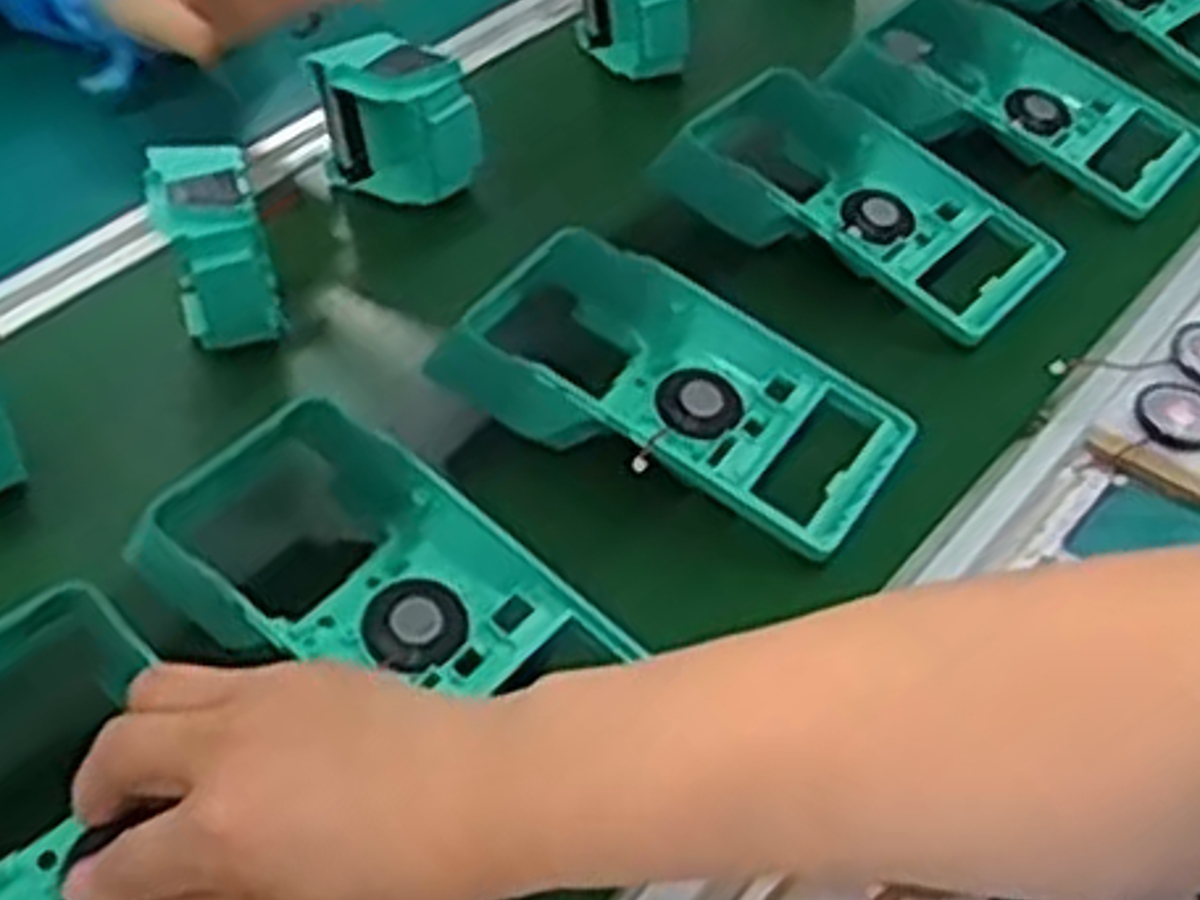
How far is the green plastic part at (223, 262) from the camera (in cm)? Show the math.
Endpoints: (184, 145), (239, 350)
Physical size ≈ 9.3 cm
Size in the image = √((239 - 184)² + (350 - 145)²) = 212 px
Focal length ≈ 1530 px
Depth = focal length × physical size / size in the image = 1530 × 9.3 / 212 = 67.1 cm
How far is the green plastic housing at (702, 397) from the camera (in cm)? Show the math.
Endpoints: (484, 294), (862, 519)
Physical size ≈ 17.5 cm
Size in the image = √((862 - 484)² + (519 - 294)²) = 440 px
Depth = focal length × physical size / size in the image = 1530 × 17.5 / 440 = 60.9 cm
